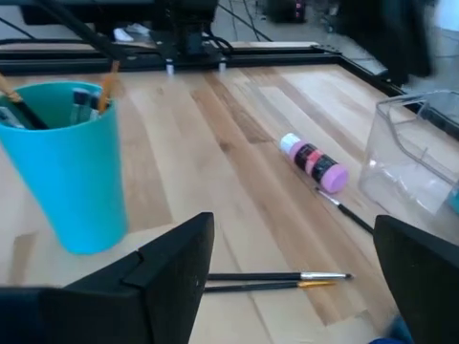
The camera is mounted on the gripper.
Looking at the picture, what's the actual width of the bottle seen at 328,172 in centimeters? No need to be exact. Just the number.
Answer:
3
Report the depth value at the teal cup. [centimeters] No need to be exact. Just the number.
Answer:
21
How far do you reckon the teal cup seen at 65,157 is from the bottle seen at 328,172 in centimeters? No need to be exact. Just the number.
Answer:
26
